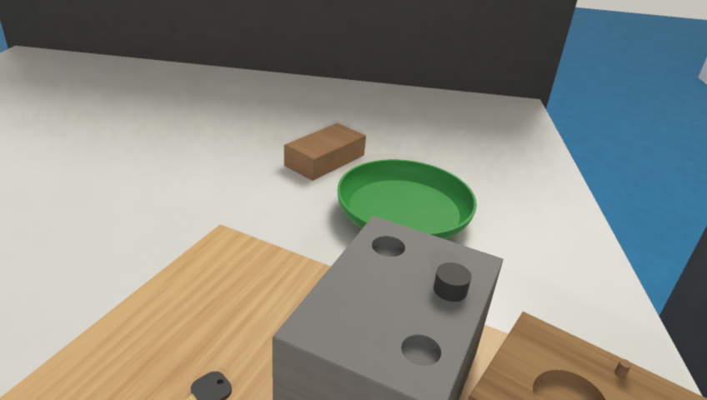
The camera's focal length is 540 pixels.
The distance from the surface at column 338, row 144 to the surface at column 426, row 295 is 28 cm.
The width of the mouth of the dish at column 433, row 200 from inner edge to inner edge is 12 cm.
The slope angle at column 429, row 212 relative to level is 0°.
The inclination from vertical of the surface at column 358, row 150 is 0°.
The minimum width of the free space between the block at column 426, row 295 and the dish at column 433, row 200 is 7 cm.
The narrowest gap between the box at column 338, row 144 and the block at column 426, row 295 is 17 cm.
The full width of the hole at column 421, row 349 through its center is 2 cm.
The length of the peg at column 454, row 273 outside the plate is 1 cm.
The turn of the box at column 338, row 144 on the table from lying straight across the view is 49°.
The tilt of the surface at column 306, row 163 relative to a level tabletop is 90°.
